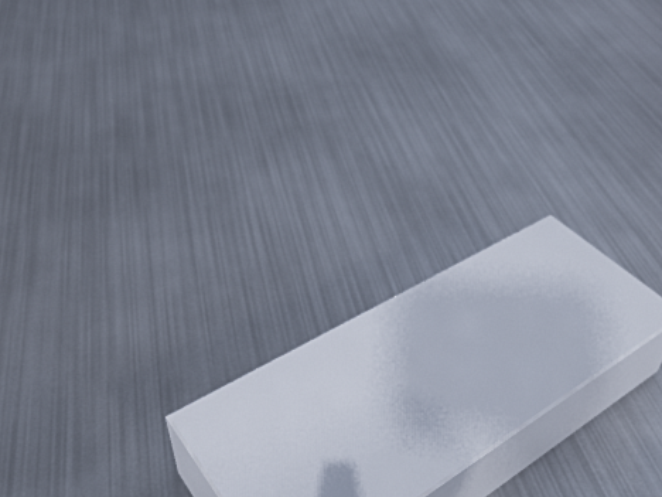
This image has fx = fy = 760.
Query: How far is the block seen at column 422, row 402 from where the picture was taken? Reply in plain English.
Result: From the lens, the block seen at column 422, row 402 is about 7.2 inches away.
Query: Find the distance between the surface at column 539, row 33 and the camera. Reply in plain English.
Result: From the viewpoint of this photo, the surface at column 539, row 33 is 14.9 inches away.
Query: From where this photo was taken, how far away is the surface at column 201, row 282? Reply in plain English.
Result: The surface at column 201, row 282 lies at roughly 9.7 inches from the camera.
